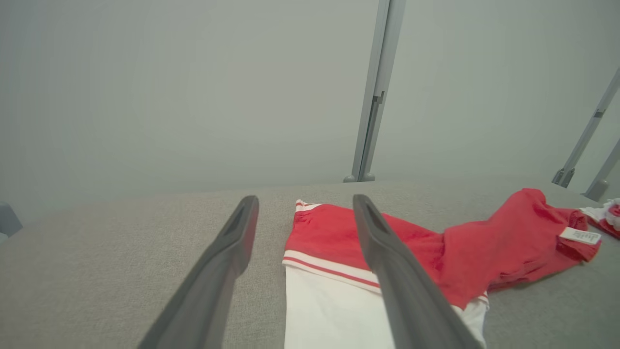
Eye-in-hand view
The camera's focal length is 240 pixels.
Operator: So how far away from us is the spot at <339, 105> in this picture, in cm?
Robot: Its depth is about 66.9 cm.
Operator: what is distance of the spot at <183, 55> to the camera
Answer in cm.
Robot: Roughly 52.0 cm.
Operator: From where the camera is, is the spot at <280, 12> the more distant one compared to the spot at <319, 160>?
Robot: Nope.
